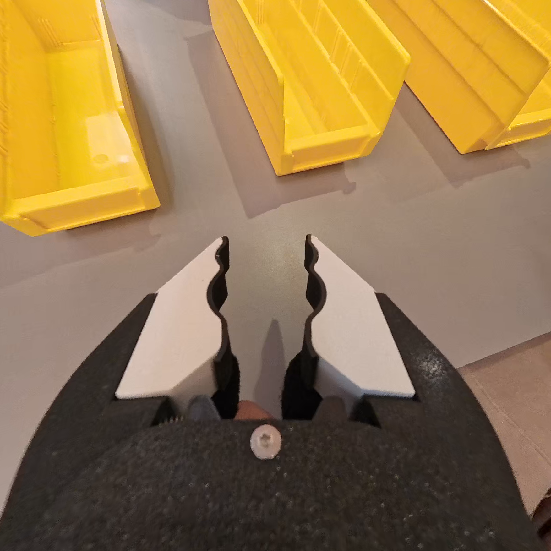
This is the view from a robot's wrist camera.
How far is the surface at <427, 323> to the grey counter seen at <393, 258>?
The surface at <427, 323> and the grey counter seen at <393, 258> are 6.3cm apart.

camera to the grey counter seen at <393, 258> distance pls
The range from the camera to the grey counter seen at <393, 258> is 24.1cm.

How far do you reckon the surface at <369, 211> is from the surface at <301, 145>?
Taking depth into account, the surface at <369, 211> and the surface at <301, 145> are 9.8cm apart.

